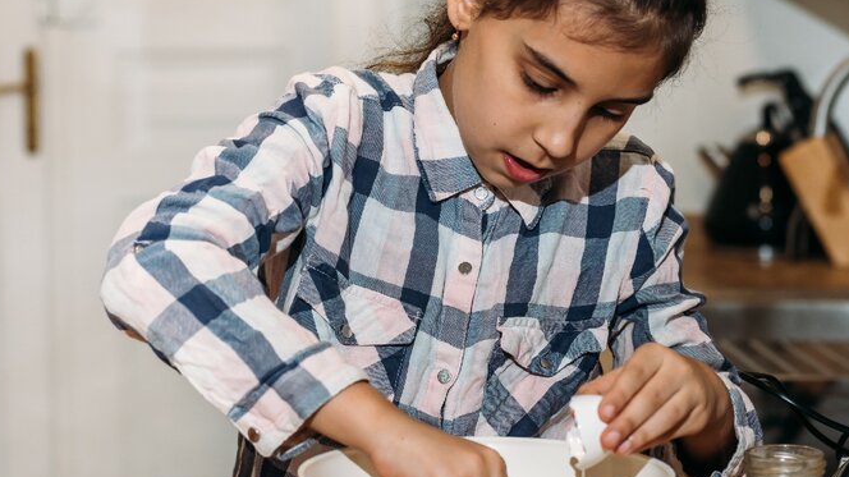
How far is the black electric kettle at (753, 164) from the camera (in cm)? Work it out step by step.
Edge pixels: (768, 69), (741, 249)
Actual size ≈ 28.7 cm
Size in the image = √((768 - 741)² + (249 - 69)²) = 182 px
Focal length ≈ 1650 px
Distance from the camera = focal length × actual size / size in the image = 1650 × 28.7 / 182 = 260.2 cm
